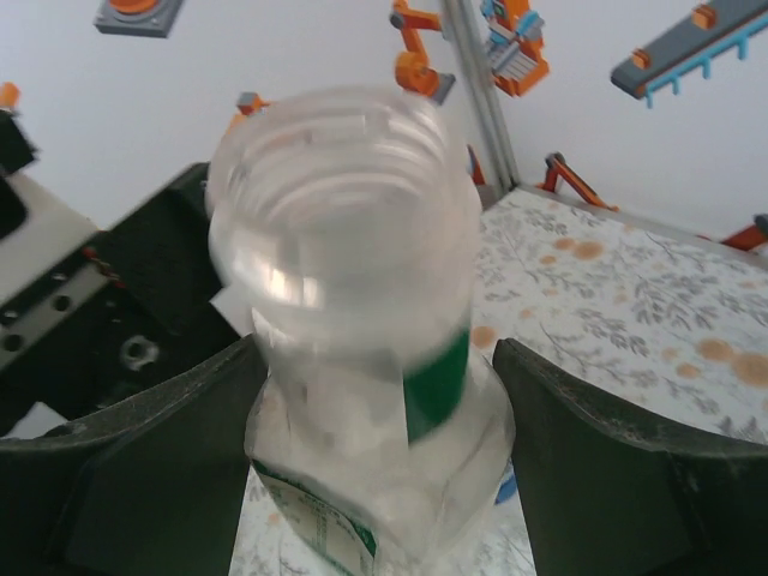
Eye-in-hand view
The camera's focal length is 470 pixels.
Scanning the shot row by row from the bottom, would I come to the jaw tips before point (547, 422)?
No.

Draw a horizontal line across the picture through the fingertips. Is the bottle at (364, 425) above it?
No.

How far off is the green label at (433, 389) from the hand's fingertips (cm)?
4.2 centimetres.

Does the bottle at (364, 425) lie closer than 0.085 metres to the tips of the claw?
Yes.

